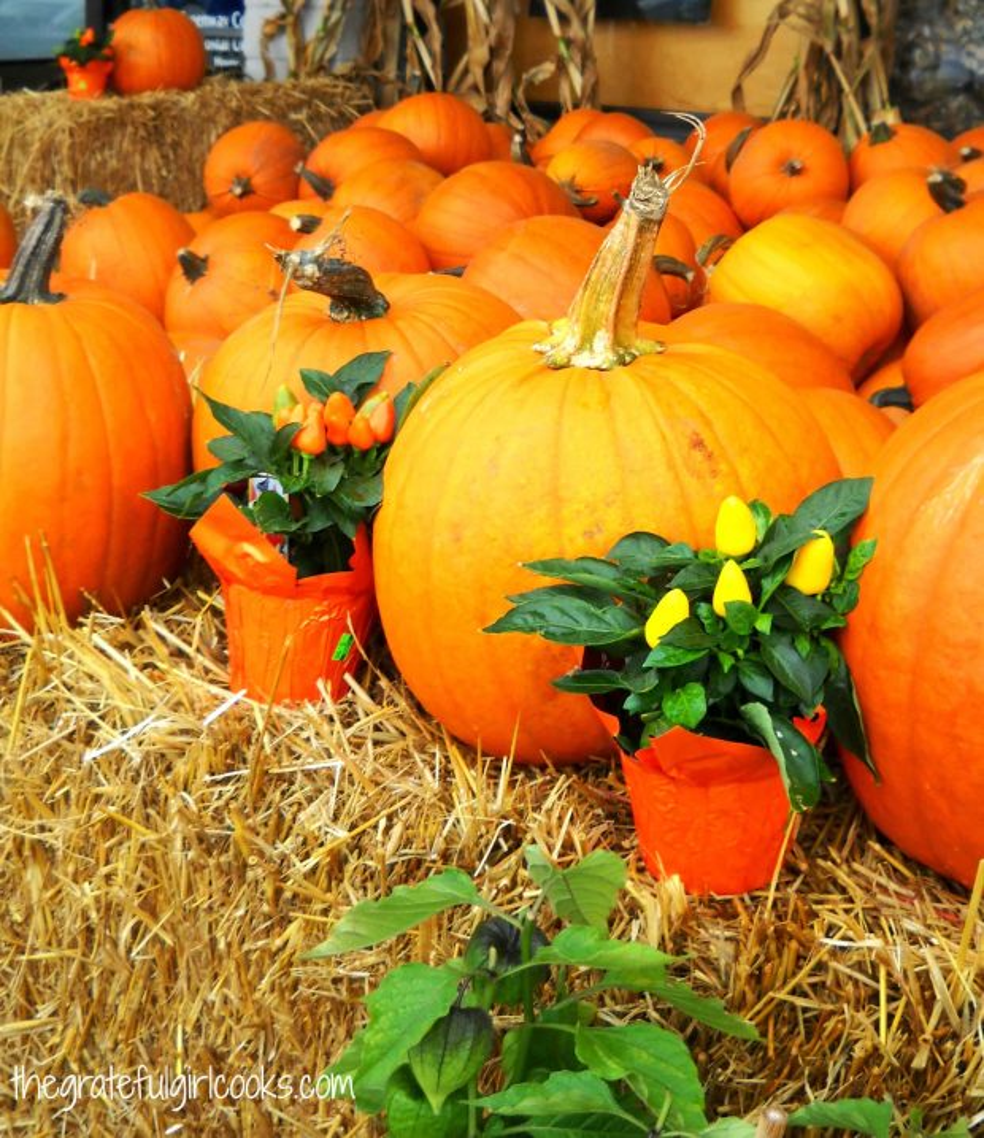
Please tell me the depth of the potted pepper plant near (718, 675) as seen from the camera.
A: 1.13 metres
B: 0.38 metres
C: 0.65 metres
A

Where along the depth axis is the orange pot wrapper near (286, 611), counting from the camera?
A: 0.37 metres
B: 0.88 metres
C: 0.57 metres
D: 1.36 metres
D

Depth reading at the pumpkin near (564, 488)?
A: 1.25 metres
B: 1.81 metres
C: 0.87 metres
A

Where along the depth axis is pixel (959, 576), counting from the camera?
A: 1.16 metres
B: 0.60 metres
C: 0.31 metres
A

